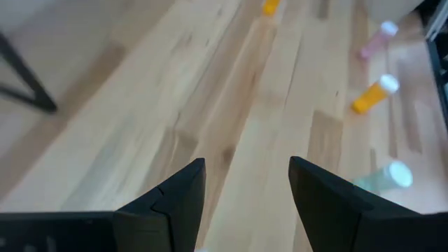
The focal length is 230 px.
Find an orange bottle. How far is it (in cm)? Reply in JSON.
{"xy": [386, 86], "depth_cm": 29.3}
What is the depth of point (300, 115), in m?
0.316
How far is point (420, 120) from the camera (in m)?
0.369
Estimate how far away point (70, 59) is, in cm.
27.4
